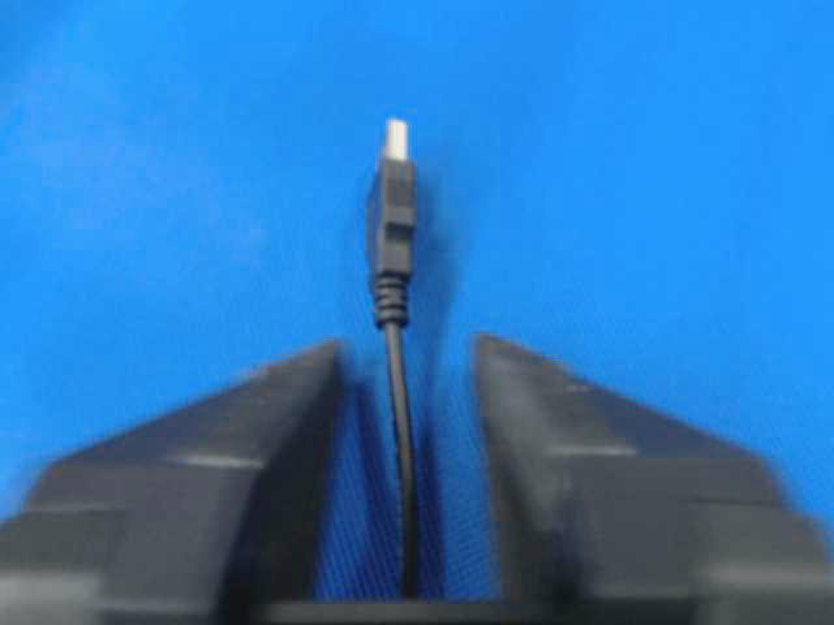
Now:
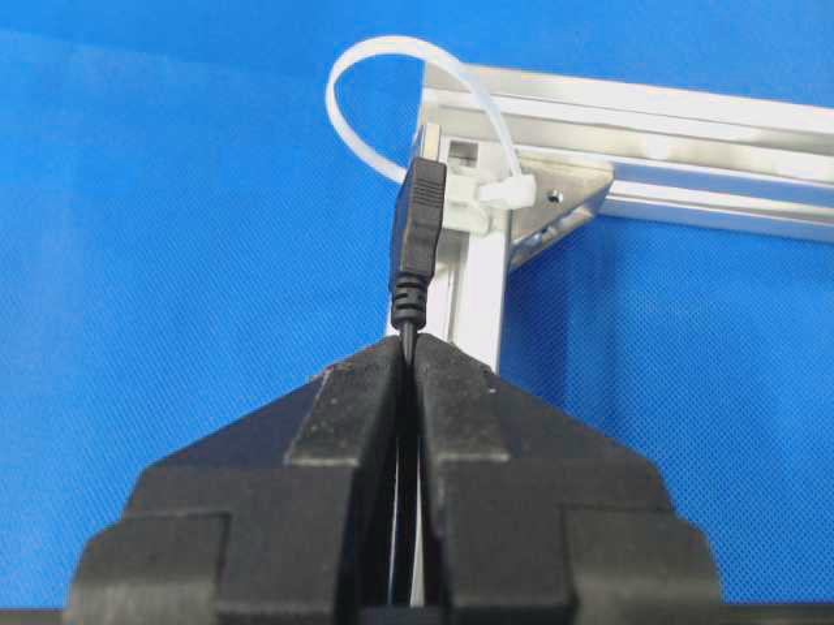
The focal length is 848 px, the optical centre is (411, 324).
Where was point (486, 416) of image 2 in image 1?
on the gripper
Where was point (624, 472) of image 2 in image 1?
on the gripper
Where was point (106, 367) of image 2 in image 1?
[670, 128]
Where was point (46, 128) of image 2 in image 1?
out of view
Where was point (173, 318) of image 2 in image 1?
[747, 94]
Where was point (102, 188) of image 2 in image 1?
out of view
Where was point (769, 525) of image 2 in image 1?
out of view
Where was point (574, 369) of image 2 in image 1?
out of view
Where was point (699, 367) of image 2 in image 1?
out of view
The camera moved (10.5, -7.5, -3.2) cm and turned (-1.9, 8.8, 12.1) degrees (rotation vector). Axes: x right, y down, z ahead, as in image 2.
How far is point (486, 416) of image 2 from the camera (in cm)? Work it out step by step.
Match in image 1: it moves with the camera, so can't triangulate
Estimated depth: about 10.3 cm
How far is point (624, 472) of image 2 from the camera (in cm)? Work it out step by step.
Match in image 1: it moves with the camera, so can't triangulate
Estimated depth: about 8.2 cm
